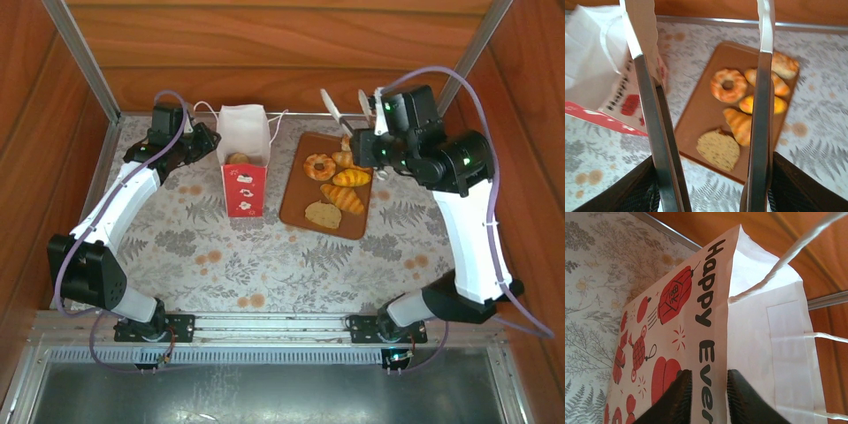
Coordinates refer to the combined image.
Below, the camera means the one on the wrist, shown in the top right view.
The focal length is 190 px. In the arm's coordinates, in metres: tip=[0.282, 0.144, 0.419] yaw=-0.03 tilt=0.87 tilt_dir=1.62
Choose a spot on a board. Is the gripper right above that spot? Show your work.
Board: pixel (700, 112)
Spot straight below the gripper: (727, 174)
Gap right in the image: about -0.070 m
Gap up in the image: about 0.166 m
Image right, in the arm's axes = (cos(yaw), sin(yaw)) = (cos(-0.03), sin(-0.03)) = (1.000, -0.030)
Image up, in the arm's axes = (-sin(yaw), cos(yaw)) = (0.030, 1.000)
Move = gap right * image right + gap up * image up = -0.070 * (1.000, -0.030) + 0.166 * (0.030, 1.000) = (-0.065, 0.168) m
Target = tip + move = (0.282, 0.144) + (-0.065, 0.168) = (0.217, 0.312) m
Distance to move = sqrt((-0.065)^2 + 0.168^2) = 0.180 m
Lined up (within 0.02 m)? 0.180 >= 0.02, so no
